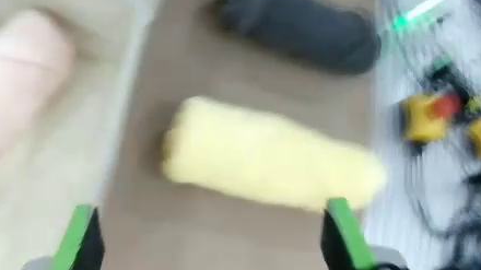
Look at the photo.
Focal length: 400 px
the yellow towel seen at (x=232, y=150) width across - 8.5 centimetres
the dark grey towel seen at (x=331, y=37) observed depth - 43.2 centimetres
distance the pale pink towel roll seen at (x=11, y=75) to the yellow towel seen at (x=232, y=150) - 20.4 centimetres
